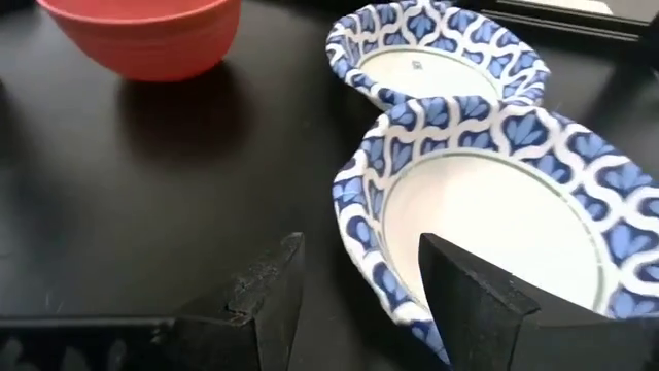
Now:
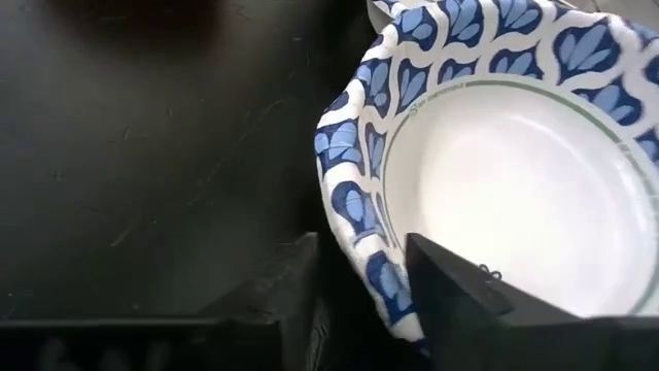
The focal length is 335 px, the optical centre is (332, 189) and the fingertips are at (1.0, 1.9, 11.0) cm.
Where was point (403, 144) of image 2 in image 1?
[397, 198]
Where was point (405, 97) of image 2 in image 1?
[396, 163]
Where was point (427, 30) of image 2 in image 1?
[409, 117]
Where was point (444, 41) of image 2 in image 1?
[422, 125]
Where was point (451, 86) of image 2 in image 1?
[431, 156]
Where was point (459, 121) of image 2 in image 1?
[440, 181]
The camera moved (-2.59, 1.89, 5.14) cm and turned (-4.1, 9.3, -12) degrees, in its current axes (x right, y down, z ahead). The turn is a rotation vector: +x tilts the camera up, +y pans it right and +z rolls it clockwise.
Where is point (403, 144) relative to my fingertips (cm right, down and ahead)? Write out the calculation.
In image 1: (397, 198)
Lens distortion: small
With the camera's turn undone = (397, 198) rotated by (4.1, -9.3, 12) degrees = (341, 182)
Disparity in x = 341 − 403 = -62 px
Pixels from centre = 341 − 332 = 9 px
Depth = (focal length × move right − pixels from centre × move ahead) ÷ disparity = (335 × (-2.59) − 9 × 5.14) ÷ (-62) = (-867.65 − 46.26) ÷ (-62) = -913.91 ÷ (-62) = 14.7 cm
Right of the camera = (x − centre x) × depth ÷ focal length = (403 − 332) × 14.7 ÷ 335 = 3.1 cm
Down from the camera = (y − centre y) × depth ÷ focal length = (144 − 189) × 14.7 ÷ 335 = -2.0 cm
Offset = (right, down, depth) − fingertips = (3.1, -2.0, 14.7) − (1.0, 1.9, 11.0) = (2.1, -3.9, 3.7) cm
Would the fingertips close on that exact spot? no
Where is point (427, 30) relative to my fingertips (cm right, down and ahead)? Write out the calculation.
In image 1: (409, 117)
Lens distortion: small
With the camera's turn undone = (409, 117) rotated by (4.1, -9.3, 12) degrees = (370, 106)
Disparity in y = 106 − 30 = 76 px
Pixels from centre = 106 − 189 = -83 px
Depth = (focal length × move down − pixels from centre × move ahead) ÷ disparity = (335 × 1.89 − (-83) × 5.14) ÷ 76 = (633.15 − (-426.62)) ÷ 76 = 1059.77 ÷ 76 = 13.9 cm
Right of the camera = (x − centre x) × depth ÷ focal length = (427 − 332) × 13.9 ÷ 335 = 3.9 cm
Down from the camera = (y − centre y) × depth ÷ focal length = (30 − 189) × 13.9 ÷ 335 = -6.6 cm
Offset = (right, down, depth) − fingertips = (3.9, -6.6, 13.9) − (1.0, 1.9, 11.0) = (2.9, -8.5, 2.9) cm
Would the fingertips close on that exact spot? no
